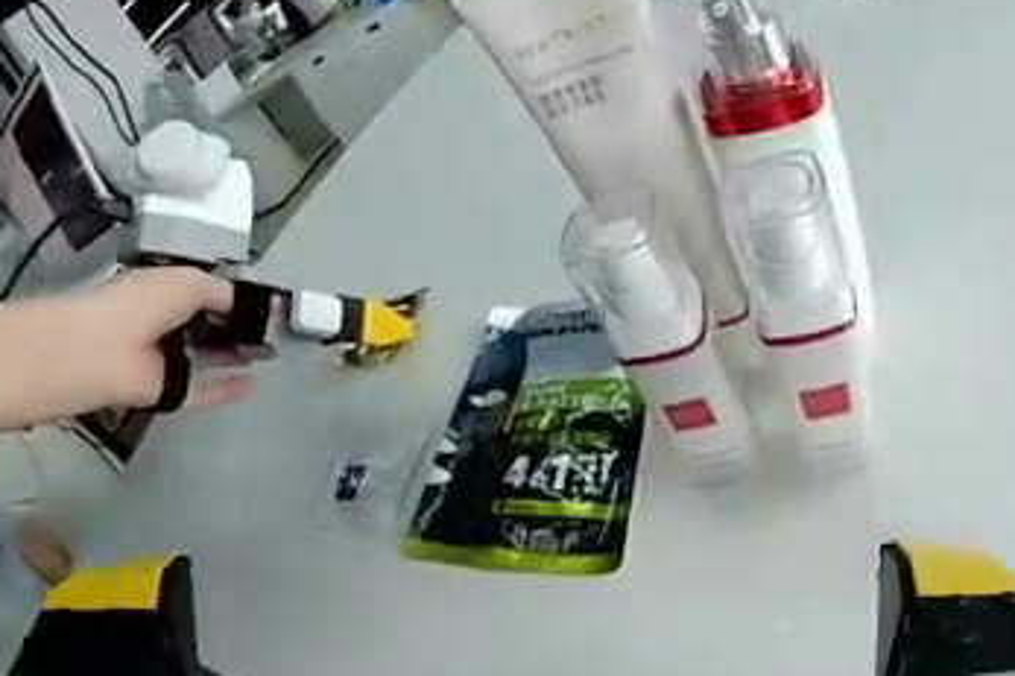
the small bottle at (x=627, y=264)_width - 2.9 cm
